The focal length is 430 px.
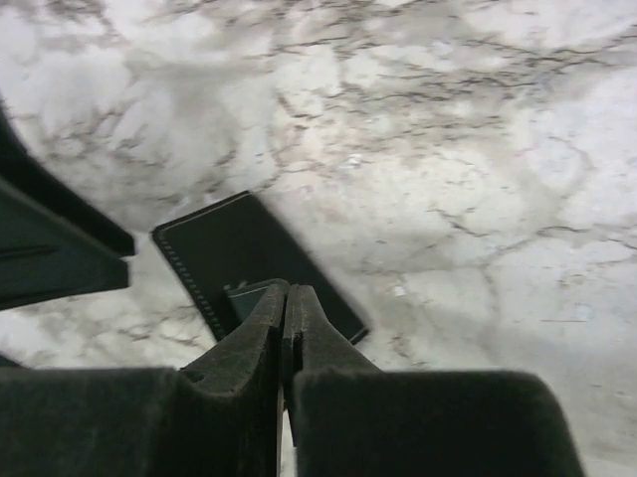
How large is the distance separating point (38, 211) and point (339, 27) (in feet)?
0.583

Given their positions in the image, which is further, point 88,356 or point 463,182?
point 88,356

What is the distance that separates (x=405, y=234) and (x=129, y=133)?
0.208 m

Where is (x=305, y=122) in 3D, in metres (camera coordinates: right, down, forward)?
(-0.008, -0.066, 0.246)

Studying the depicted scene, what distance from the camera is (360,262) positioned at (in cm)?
23.4

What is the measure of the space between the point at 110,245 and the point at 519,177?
0.731 ft

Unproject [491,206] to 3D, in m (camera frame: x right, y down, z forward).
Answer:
(0.082, -0.015, 0.207)

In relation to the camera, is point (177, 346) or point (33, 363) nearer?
point (177, 346)

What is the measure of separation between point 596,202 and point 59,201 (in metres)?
0.270

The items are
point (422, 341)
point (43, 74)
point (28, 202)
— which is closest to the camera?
point (28, 202)

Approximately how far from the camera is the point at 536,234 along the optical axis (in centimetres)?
19.9

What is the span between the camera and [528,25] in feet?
0.650

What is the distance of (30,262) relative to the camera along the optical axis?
0.628 ft

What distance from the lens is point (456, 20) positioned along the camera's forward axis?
21.1 centimetres

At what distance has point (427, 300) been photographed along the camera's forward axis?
0.220m

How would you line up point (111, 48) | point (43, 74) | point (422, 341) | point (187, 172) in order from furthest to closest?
point (43, 74), point (111, 48), point (187, 172), point (422, 341)

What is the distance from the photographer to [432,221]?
21.8 cm

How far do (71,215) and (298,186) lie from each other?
12.9cm

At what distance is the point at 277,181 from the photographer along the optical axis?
25.4 cm

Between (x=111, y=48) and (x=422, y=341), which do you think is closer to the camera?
(x=422, y=341)

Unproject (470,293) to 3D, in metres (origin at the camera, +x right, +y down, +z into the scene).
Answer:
(0.074, 0.027, 0.211)

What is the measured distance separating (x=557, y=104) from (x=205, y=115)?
198 mm

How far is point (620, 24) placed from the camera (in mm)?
184
